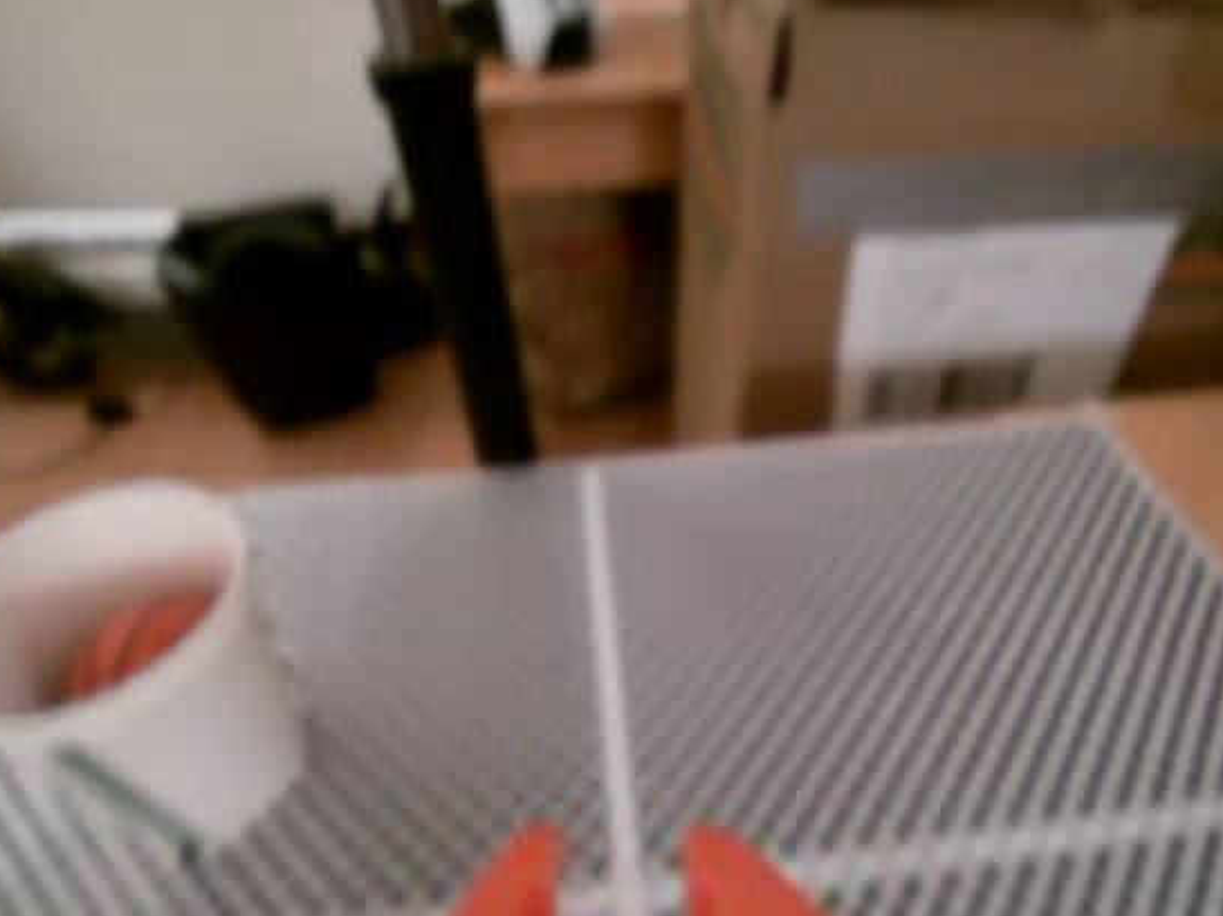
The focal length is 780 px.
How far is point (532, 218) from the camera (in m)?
1.008
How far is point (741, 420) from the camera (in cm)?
56.0
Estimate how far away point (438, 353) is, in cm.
124.7
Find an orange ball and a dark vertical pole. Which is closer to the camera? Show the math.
Orange ball: pixel (131, 643), depth ≈ 25.3 cm
Dark vertical pole: pixel (445, 221), depth ≈ 30.9 cm
Comparison: 25.3 < 30.9
Answer: orange ball
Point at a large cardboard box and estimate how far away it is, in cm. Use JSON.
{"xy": [1013, 176], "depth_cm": 45.9}
